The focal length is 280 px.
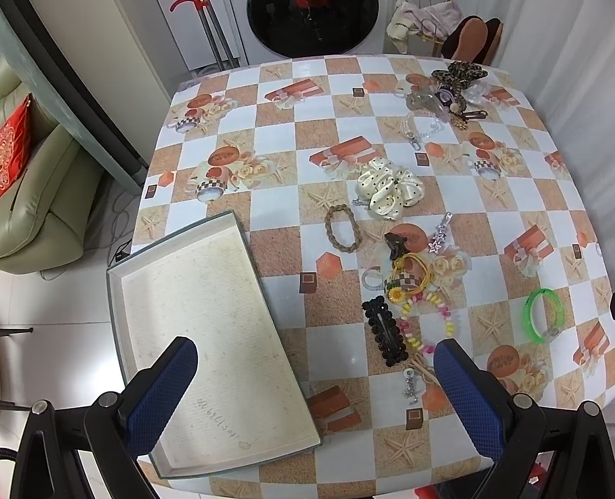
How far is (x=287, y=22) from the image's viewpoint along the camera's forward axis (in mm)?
811

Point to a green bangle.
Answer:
(546,316)

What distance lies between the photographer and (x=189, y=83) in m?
0.516

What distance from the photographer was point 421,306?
31.2 centimetres

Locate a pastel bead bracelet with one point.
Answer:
(426, 316)

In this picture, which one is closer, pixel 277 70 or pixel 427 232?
pixel 427 232

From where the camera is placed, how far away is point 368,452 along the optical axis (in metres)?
0.253

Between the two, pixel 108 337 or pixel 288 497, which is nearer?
pixel 288 497

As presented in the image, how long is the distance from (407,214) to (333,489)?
0.357m

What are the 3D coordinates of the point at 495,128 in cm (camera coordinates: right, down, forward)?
(34.4, -22.8, 40.3)

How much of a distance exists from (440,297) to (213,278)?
11.11 inches

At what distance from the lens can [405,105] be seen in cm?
43.0

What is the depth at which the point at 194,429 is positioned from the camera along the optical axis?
0.273 metres

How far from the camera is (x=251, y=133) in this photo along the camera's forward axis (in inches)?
17.09

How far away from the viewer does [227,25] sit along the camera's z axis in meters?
0.802

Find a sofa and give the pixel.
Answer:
(21, 202)

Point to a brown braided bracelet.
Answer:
(342, 226)

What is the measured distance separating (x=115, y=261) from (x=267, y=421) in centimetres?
109.2

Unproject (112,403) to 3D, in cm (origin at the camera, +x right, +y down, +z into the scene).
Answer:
(-6.0, 4.6, 6.1)

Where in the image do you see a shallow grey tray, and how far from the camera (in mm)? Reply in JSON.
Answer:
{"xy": [200, 335], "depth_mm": 316}

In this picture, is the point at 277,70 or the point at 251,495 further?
the point at 277,70

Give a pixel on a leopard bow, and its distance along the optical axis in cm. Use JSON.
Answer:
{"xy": [460, 76], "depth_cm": 42.1}

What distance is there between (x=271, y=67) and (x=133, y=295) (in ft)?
1.631
